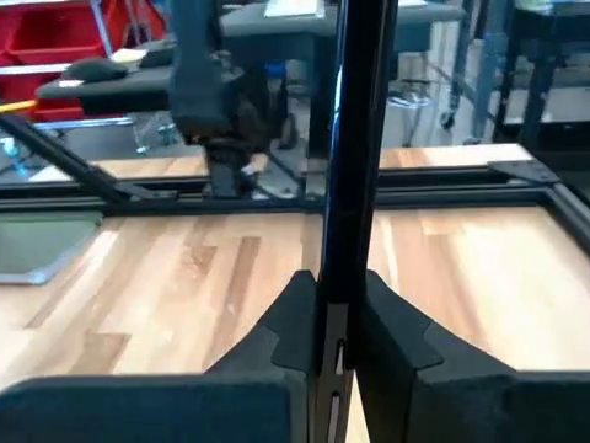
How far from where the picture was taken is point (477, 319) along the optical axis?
31.9 centimetres

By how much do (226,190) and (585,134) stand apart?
229.0cm

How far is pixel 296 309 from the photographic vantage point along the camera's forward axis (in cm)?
7.8

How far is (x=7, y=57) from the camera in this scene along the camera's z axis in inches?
90.52

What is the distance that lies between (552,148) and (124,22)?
100.16 inches

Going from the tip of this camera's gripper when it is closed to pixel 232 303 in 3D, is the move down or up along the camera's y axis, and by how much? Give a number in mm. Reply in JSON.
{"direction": "down", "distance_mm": 55}

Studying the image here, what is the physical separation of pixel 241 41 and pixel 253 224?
1.275 feet

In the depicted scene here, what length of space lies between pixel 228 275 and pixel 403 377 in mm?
341

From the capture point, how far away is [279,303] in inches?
3.24

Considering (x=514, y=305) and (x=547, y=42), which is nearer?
(x=514, y=305)

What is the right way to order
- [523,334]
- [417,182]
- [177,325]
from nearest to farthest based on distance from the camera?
[523,334] < [177,325] < [417,182]

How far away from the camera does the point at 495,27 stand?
205.5 cm

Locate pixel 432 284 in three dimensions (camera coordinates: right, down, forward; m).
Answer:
(0.123, 0.057, 0.356)

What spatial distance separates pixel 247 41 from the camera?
2.259 feet

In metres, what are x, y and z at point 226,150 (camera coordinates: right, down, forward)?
(-0.077, -0.080, 0.452)

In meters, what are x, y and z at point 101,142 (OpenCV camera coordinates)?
(-1.394, -0.572, 2.869)

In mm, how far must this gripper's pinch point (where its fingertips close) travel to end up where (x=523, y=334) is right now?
262

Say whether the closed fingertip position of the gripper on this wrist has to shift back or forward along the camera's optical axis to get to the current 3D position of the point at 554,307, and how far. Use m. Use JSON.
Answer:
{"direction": "forward", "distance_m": 0.213}

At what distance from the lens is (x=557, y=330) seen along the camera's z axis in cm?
30.3

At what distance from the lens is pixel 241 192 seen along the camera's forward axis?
0.490m

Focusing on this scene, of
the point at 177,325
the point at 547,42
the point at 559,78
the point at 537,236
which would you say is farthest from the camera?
the point at 559,78

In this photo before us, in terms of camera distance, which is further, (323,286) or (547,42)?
(547,42)

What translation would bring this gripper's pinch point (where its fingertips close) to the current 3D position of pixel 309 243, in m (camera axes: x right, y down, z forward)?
(0.004, 0.004, 0.317)

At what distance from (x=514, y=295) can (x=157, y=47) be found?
88.9 cm

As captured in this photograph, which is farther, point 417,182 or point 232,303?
point 417,182

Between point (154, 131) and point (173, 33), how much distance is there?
2524 mm

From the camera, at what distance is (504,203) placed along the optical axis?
45.5 centimetres
